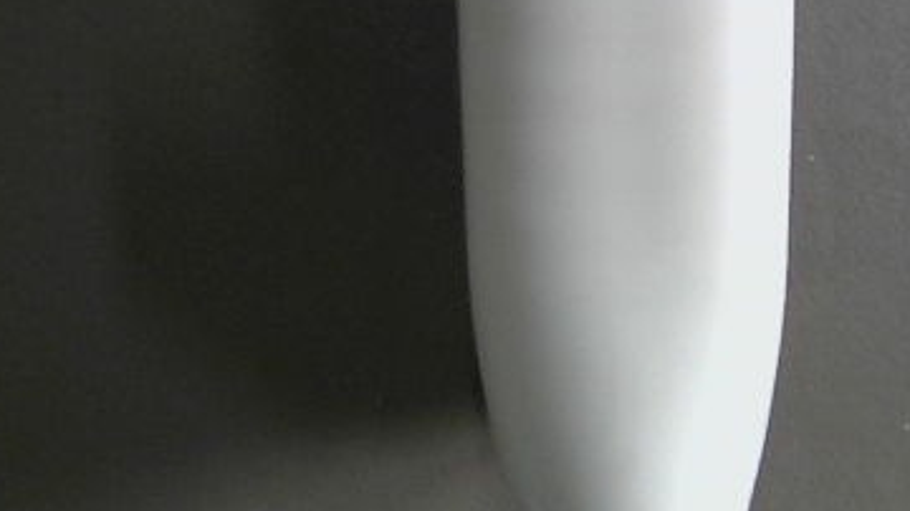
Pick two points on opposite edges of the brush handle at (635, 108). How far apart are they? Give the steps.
True size ≈ 3.3 cm
Endpoints: (463, 108), (789, 108)
Size in pixels = 789 - 463 = 326 px
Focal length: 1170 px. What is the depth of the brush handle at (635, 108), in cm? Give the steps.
Depth = focal length · true size / size in pixels = 1170 · 3.3 / 326 = 11.8 cm
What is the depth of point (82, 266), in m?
0.20
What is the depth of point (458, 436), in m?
0.20
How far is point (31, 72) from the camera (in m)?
0.19
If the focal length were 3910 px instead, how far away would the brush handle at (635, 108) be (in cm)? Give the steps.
Depth = focal length · true size / size in pixels = 3910 · 3.3 / 326 = 39.6 cm
